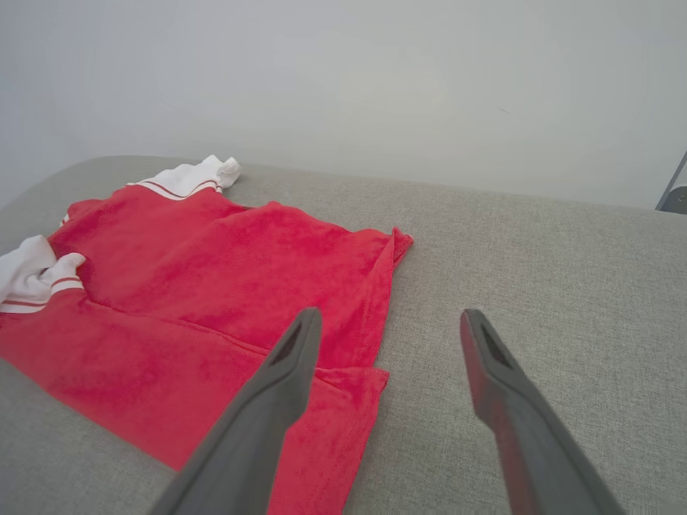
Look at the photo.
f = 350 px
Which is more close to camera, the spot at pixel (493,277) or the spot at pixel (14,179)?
the spot at pixel (493,277)
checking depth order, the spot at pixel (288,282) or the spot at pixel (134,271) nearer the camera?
the spot at pixel (288,282)
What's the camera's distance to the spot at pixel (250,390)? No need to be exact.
8 centimeters
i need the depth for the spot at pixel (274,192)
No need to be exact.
43 centimeters
